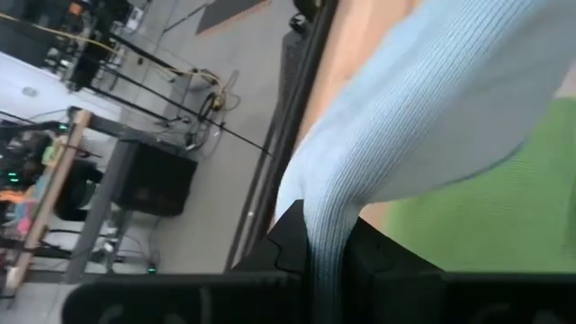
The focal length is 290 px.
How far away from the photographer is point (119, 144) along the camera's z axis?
212.6 cm

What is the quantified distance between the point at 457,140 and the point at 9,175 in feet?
10.09

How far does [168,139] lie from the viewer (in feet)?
8.99

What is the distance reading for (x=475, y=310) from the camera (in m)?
0.04

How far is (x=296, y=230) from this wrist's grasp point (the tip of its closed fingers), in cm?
3.2

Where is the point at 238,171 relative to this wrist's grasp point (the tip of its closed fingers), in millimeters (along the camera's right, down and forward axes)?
(-358, 25, 1870)

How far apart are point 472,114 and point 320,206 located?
0.223ft

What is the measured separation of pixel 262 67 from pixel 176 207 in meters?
1.27

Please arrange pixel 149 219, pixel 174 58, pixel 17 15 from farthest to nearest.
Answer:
1. pixel 174 58
2. pixel 149 219
3. pixel 17 15

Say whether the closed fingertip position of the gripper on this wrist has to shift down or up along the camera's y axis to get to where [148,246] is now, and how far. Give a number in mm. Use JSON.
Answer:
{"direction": "down", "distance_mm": 695}

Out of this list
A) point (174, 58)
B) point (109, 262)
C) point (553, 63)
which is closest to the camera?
point (553, 63)

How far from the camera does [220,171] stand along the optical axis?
214.1cm

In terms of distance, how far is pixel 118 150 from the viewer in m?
2.12

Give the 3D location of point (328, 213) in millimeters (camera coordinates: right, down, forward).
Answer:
(10, 12, 75)

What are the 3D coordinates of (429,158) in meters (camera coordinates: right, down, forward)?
(0.053, -0.002, 0.110)

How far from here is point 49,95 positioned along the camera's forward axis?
3162 mm

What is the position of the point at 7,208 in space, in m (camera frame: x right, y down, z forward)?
(-2.137, 0.329, 2.179)

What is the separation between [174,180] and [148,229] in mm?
732

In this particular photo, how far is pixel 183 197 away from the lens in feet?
7.56

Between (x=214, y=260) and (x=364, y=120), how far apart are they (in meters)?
1.95

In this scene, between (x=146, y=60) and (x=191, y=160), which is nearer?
(x=191, y=160)

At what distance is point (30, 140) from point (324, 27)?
2.86 metres

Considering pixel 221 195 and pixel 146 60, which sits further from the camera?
pixel 146 60

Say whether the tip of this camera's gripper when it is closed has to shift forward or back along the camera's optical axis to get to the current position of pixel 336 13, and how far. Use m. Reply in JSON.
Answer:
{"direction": "forward", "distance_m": 0.308}

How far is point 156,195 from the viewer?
2173 millimetres

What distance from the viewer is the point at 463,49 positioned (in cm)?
7.3

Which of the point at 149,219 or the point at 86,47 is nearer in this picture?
the point at 86,47
